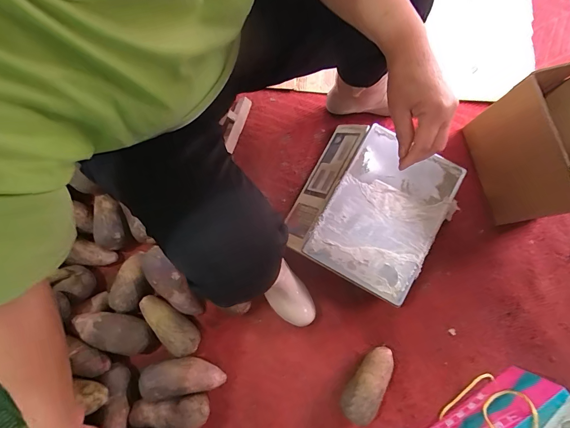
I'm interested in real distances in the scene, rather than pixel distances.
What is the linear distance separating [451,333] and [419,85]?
2.048ft

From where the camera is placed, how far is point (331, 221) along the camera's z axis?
0.660 metres

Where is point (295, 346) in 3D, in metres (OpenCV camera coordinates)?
(0.025, 0.309, 0.719)

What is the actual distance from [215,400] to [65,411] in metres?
0.371

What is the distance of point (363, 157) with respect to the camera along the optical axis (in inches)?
26.95

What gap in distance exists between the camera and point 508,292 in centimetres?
73.4

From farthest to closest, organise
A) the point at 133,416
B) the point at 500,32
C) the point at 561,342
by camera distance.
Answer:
the point at 500,32 → the point at 561,342 → the point at 133,416

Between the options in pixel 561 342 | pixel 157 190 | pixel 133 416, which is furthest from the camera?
pixel 561 342

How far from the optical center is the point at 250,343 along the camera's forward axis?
722 mm

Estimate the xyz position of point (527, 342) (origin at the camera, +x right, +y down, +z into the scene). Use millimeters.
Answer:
(561, 298, 714)

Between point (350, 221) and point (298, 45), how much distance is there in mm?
350

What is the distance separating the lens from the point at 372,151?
684 mm

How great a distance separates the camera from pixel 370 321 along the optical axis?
0.716 meters

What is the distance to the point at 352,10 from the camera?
353mm

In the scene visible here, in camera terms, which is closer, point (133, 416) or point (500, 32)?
point (133, 416)

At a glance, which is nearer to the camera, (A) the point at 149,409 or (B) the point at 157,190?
(B) the point at 157,190

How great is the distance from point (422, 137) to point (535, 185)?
0.448 metres

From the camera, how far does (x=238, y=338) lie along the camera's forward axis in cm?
72.3

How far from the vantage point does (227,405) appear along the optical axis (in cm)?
68.6

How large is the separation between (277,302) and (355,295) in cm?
19.3

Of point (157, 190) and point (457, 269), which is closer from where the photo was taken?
point (157, 190)

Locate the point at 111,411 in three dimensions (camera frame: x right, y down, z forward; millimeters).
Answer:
(-356, 404, 632)

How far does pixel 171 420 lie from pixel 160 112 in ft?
2.089
